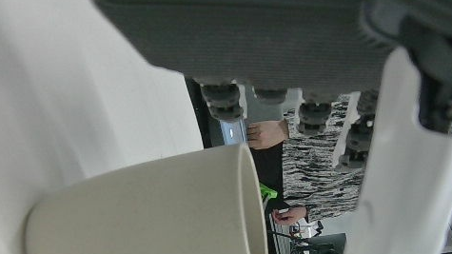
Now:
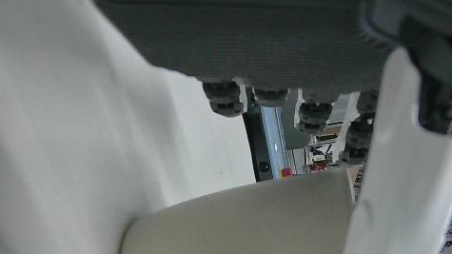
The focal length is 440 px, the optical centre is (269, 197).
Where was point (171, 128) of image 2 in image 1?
[96, 109]
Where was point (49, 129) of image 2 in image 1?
out of view
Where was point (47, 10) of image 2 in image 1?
out of view
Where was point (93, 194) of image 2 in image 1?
out of view
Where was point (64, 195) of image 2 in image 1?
out of view
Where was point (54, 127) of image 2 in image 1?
out of view
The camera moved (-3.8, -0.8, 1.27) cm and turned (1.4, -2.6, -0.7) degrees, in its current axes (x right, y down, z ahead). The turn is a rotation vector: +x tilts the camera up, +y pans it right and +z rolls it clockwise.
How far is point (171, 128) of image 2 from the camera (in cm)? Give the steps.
Same point in image 1: (96, 109)
Lens distortion: small
With the camera's turn undone = (96, 109) rotated by (-1.4, 2.6, 0.7) degrees = (120, 120)
Disparity in x = 120 - 171 = -51 px
Pixels from centre = 120 - 269 = -149 px
Depth = (focal length × move right - pixels from centre × move ahead) / disparity = (440 × (-3.8) - (-149) × 1.27) / (-51) = (-1672 - (-189.23)) / (-51) = -1482.77 / (-51) = 29.1 cm
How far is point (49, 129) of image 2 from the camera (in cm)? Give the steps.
Same point in image 1: out of view, so can't triangulate
Depth by eye ≈ 16.0 cm
